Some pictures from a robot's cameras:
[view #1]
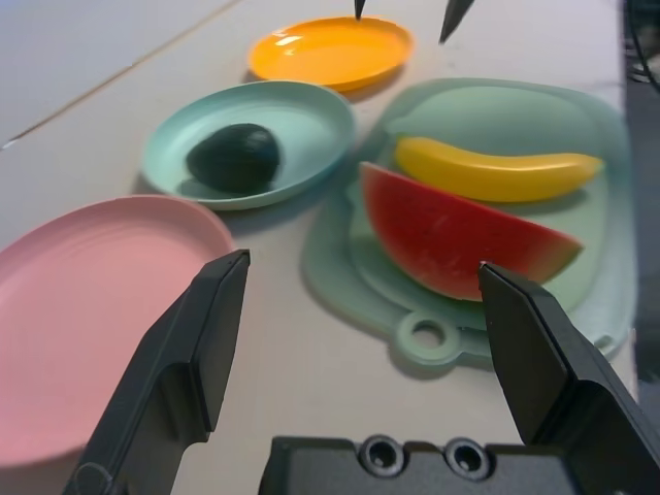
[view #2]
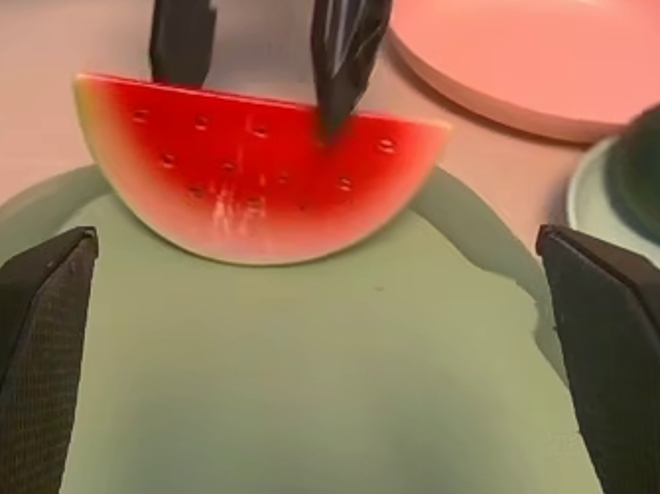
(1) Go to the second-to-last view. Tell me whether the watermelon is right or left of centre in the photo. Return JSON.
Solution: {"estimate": "right"}
